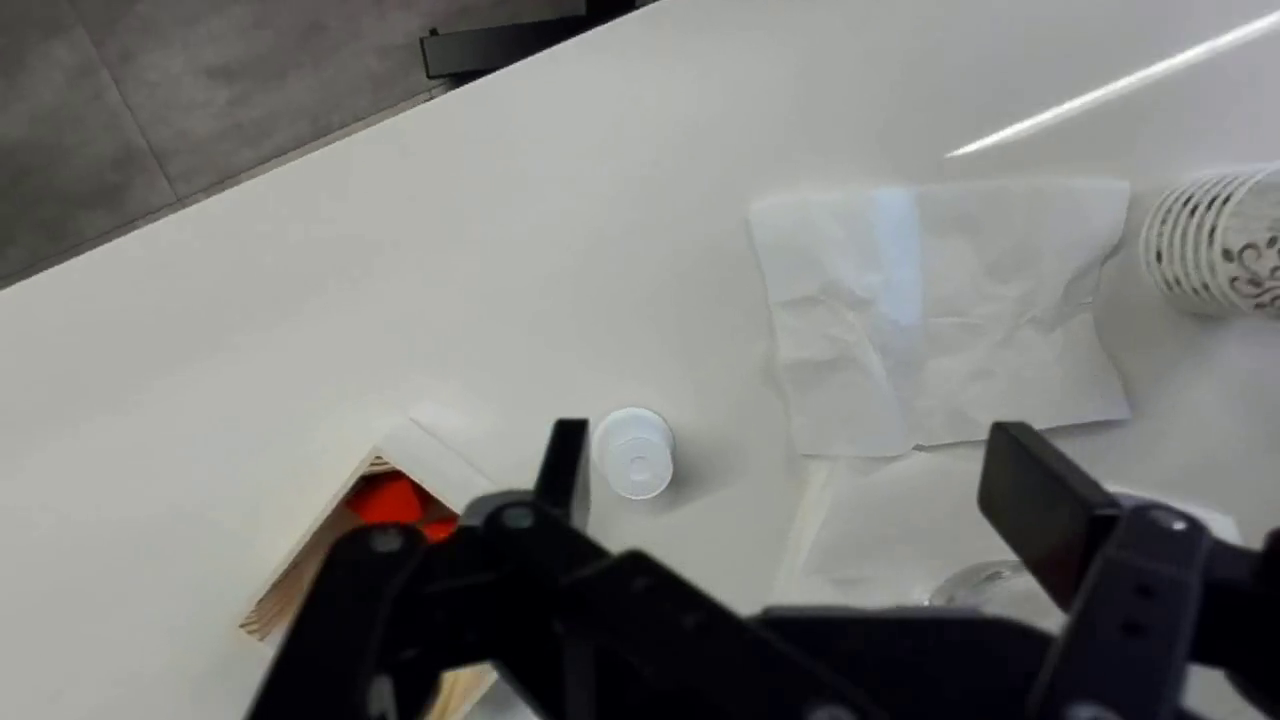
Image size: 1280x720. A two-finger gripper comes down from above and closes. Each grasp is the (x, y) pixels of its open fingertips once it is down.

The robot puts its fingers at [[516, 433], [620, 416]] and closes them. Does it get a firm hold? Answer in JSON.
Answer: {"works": false, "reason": "finger_hits_object"}

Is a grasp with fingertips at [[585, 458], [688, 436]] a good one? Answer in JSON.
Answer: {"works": true}

